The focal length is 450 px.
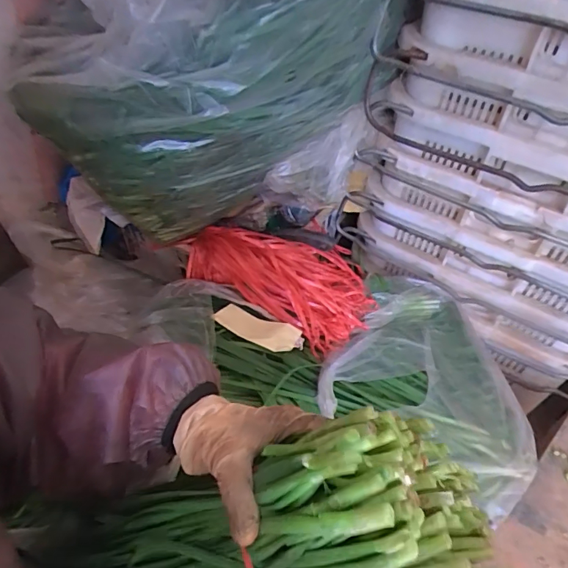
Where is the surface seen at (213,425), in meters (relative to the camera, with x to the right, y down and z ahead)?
(-0.049, 0.099, 0.313)

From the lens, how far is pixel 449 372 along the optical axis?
65.3cm

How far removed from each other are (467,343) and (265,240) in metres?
0.350

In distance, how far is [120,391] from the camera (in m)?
0.309

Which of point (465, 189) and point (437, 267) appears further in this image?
point (437, 267)

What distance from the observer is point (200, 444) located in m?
0.309

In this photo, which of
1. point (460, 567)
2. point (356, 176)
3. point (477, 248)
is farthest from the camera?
point (356, 176)

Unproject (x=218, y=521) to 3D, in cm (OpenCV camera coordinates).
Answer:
(-4.2, 15.2, 28.7)

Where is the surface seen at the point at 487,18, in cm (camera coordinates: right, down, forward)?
(25.2, -32.9, 55.5)

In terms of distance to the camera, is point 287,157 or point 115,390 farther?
point 287,157

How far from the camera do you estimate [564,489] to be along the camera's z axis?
1.871 feet

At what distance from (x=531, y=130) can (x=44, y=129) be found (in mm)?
606

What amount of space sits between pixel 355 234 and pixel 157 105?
436mm

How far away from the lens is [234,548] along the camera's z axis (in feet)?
0.898

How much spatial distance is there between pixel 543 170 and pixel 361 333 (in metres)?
0.322

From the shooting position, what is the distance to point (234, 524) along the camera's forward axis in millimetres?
253

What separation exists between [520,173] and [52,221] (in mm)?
765

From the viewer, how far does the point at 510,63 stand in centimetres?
55.3

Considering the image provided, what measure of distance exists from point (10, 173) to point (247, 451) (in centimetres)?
68.0

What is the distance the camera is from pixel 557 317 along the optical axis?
2.287 feet

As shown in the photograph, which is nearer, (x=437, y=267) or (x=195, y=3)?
(x=195, y=3)

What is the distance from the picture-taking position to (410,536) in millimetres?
201

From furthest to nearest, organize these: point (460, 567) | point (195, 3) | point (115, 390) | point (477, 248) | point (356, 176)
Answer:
point (356, 176) > point (477, 248) > point (195, 3) > point (115, 390) > point (460, 567)
